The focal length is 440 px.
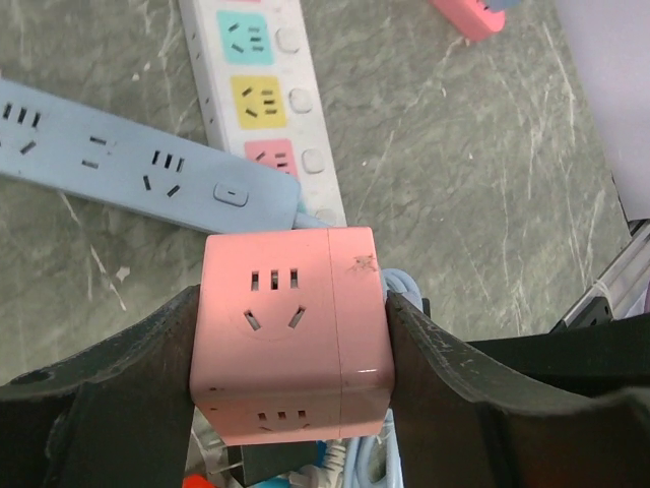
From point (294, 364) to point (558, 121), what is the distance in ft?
1.74

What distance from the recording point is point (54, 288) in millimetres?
236

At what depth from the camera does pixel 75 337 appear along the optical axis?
9.43 inches

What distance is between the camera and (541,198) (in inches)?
19.46

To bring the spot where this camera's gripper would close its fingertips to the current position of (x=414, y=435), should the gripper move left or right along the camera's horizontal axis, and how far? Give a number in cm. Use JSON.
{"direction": "right", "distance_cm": 3.0}

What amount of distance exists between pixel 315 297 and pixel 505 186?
0.38 m

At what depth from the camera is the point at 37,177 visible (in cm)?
21.3

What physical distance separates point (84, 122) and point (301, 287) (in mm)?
164

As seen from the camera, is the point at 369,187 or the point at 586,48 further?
the point at 586,48

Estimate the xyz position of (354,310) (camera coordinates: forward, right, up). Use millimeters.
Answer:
(134, 9, -20)

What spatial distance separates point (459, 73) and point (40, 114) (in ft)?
1.22

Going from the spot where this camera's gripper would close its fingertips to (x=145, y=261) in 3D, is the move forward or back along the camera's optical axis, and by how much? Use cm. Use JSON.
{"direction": "forward", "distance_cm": 11.4}

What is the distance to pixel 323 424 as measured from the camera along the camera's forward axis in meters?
0.14

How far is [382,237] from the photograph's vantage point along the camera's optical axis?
36.4cm

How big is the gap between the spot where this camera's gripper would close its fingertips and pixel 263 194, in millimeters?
113

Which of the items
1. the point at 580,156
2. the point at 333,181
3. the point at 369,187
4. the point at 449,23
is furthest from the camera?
the point at 580,156

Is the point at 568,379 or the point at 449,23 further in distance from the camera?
the point at 449,23

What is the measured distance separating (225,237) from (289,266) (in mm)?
26

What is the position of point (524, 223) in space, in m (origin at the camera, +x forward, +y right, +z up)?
(0.471, 0.213, 0.022)

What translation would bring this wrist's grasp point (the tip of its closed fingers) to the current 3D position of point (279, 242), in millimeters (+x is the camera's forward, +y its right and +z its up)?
(1, -7, 19)

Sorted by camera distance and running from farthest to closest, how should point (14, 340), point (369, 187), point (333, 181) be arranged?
point (369, 187) > point (333, 181) > point (14, 340)

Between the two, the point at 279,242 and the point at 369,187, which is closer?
the point at 279,242

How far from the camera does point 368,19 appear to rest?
1.243 ft

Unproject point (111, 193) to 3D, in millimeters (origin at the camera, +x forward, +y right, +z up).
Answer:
(224, -111, 26)

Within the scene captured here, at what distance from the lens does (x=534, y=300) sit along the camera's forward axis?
1.539ft

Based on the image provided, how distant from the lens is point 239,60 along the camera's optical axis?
276 mm

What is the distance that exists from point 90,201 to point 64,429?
21.8cm
